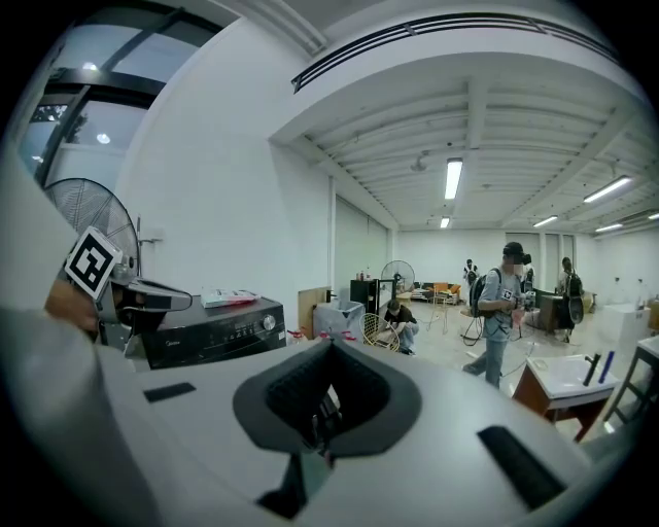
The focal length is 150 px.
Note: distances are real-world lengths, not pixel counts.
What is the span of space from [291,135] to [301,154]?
1.486 feet

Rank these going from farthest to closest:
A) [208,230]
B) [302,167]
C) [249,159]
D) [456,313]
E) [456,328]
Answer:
[456,313], [456,328], [302,167], [249,159], [208,230]

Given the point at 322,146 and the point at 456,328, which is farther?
the point at 456,328

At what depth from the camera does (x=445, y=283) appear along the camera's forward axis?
4821 millimetres

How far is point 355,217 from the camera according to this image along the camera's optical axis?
3.566 metres

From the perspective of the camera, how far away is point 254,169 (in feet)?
4.386

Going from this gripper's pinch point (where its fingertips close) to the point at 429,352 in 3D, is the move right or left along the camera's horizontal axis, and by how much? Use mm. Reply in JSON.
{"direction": "right", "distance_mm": 1584}

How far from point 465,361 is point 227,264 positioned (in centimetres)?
325.5

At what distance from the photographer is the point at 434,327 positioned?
3.033m

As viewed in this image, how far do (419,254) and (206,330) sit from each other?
6.187 meters

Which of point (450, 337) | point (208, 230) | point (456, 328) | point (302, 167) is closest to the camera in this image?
point (208, 230)

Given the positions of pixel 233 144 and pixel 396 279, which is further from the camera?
pixel 396 279

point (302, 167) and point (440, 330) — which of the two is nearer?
point (302, 167)

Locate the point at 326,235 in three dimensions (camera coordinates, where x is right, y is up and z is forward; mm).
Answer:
(-87, 422, 2363)

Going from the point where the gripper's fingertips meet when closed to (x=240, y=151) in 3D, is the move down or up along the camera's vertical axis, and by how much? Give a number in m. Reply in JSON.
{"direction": "up", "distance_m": 1.114}

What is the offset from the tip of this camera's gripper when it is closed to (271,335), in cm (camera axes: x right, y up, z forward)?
(-28.5, -29.1, 57.2)

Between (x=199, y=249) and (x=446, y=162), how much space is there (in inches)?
131.62

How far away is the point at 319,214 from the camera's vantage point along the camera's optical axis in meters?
2.213

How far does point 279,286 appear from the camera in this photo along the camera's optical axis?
1.651 metres

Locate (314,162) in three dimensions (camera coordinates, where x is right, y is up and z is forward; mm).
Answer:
(-257, 1433, 1993)

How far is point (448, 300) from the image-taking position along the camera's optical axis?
461.6cm

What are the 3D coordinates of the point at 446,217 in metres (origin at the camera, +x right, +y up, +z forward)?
(3.040, 1.209, 3.566)

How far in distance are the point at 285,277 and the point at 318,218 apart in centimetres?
98.2

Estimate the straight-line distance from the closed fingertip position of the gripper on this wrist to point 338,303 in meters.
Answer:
2.251

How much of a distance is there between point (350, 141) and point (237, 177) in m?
1.491

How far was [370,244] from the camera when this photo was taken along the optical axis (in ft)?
14.158

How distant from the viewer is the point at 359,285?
2.817 meters
